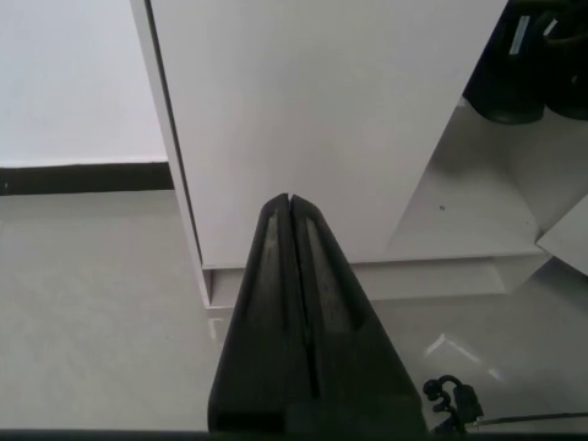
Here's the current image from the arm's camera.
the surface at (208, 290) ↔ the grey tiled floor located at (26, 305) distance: 9.9 inches
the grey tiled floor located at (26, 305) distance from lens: 19.5 inches
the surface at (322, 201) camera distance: 14.5 inches
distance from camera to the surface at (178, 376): 18.4 inches
